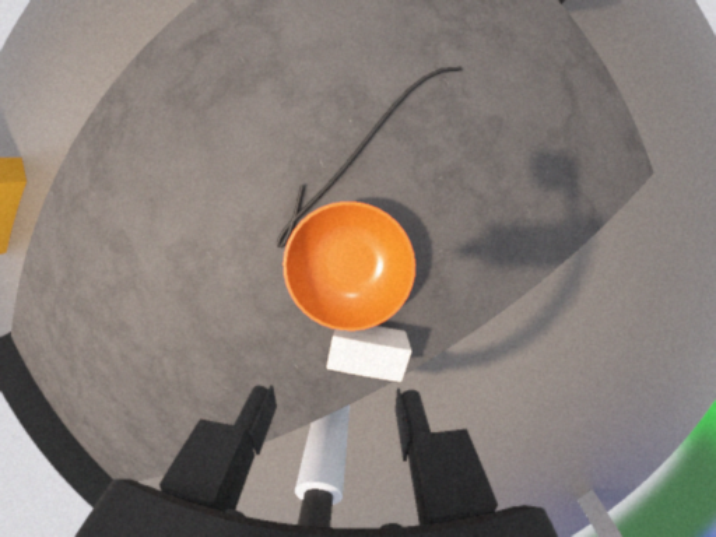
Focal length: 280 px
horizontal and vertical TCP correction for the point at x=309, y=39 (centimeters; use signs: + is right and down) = [-5.1, -29.4]
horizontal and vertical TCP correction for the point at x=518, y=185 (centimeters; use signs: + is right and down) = [21.0, -10.9]
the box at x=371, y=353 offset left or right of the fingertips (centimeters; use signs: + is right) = 2.4
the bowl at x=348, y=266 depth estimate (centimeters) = 33.1
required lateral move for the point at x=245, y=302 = left
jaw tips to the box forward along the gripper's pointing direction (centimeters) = 17.6
